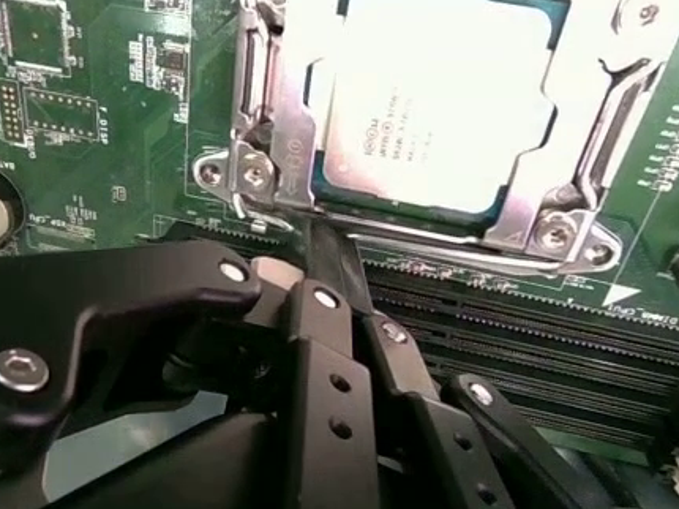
- Any idea how far the point at (x=431, y=290) is from the cpu at (x=442, y=87), in cm?
= 5.3
- How much is the distance from the point at (x=239, y=370) to the point at (x=673, y=383), in cm?
= 11.6
- whether the point at (x=431, y=290) is farther from the viewer than the cpu at (x=442, y=87)
Return a boolean.
= true
- Along the viewing direction, how far away is the point at (x=543, y=86), in cm?
= 13.1
- I want to know how far the point at (x=5, y=389) is from the camera. In cm, please.
= 6.6
- Guess how far the point at (x=573, y=367) is from the lens. In cm, please.
= 16.9
